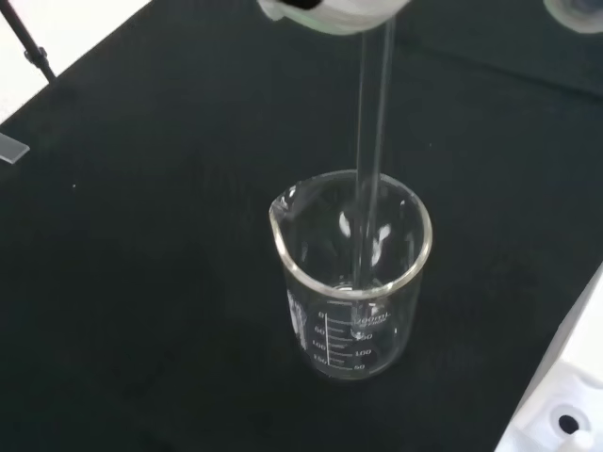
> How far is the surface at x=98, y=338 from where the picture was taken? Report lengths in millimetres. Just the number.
330
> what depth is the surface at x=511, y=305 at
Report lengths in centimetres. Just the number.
33.1
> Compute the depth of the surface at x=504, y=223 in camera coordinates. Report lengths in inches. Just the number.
14.4
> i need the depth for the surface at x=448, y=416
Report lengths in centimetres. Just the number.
29.5
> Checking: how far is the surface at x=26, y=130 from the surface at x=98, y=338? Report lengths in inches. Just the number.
7.7
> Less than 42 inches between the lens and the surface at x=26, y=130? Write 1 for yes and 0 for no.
1
